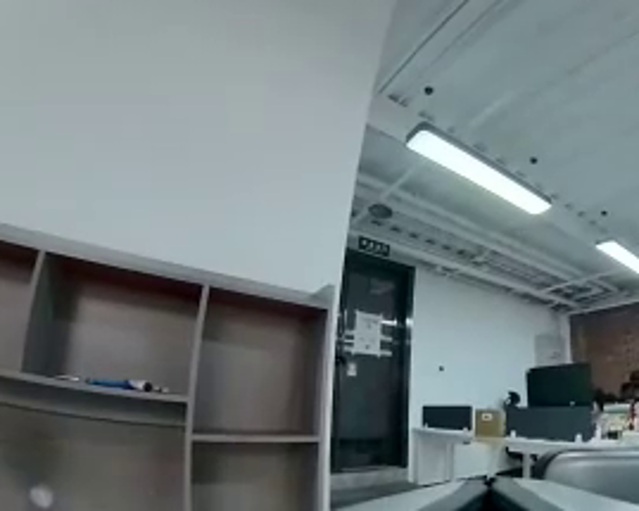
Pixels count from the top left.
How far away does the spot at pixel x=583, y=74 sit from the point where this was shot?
1.69 m

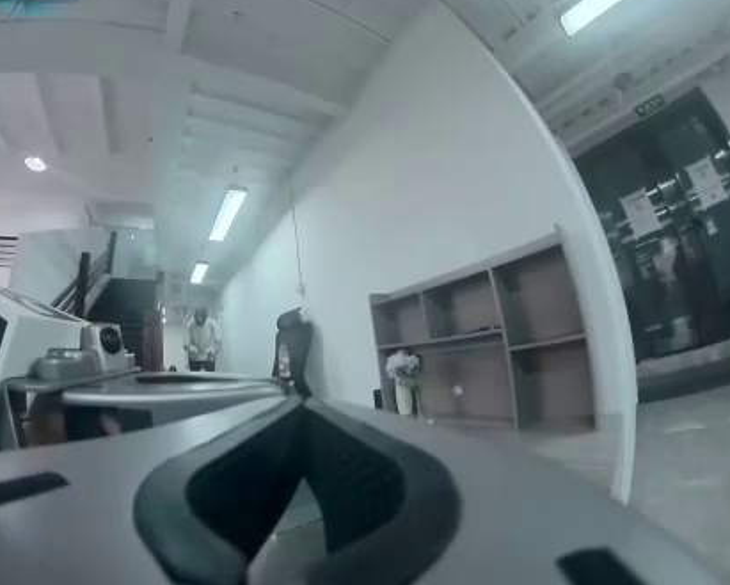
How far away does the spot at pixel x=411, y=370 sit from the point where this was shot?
1.05 m

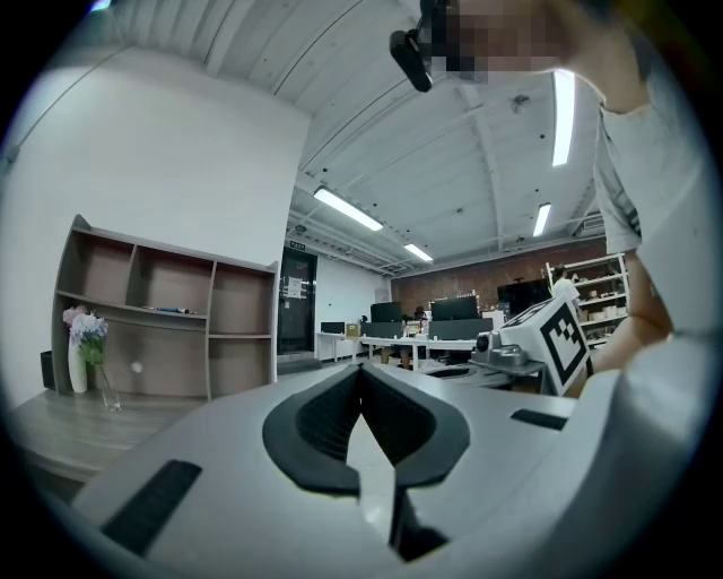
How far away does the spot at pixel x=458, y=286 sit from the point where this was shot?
4.61 m

